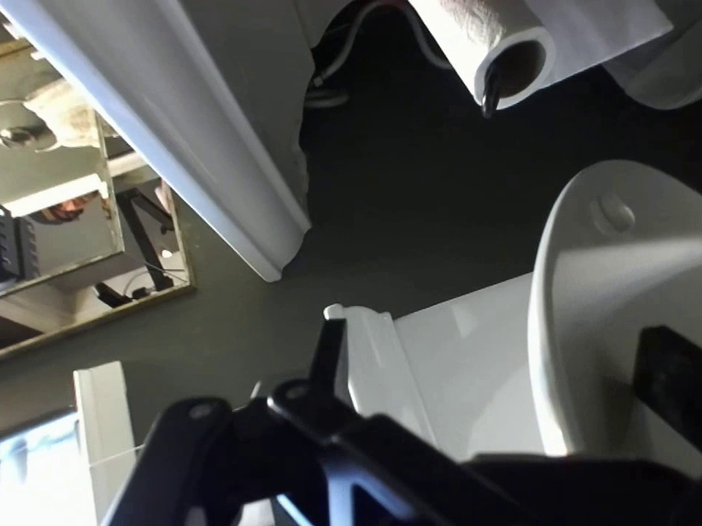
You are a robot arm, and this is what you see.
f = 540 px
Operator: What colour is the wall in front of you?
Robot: The wall is dark grey.
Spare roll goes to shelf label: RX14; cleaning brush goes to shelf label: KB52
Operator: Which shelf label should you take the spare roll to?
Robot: The spare roll should go to shelf label RX14.
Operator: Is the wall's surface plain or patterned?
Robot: Plain, no pattern
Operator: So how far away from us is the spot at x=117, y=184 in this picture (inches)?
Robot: 35.5
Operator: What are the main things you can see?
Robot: Toilet, paper roll, mirror, wall, white cabinet
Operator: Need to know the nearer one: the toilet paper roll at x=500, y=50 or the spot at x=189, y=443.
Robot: spot at x=189, y=443
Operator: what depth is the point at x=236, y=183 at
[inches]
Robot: 25.8
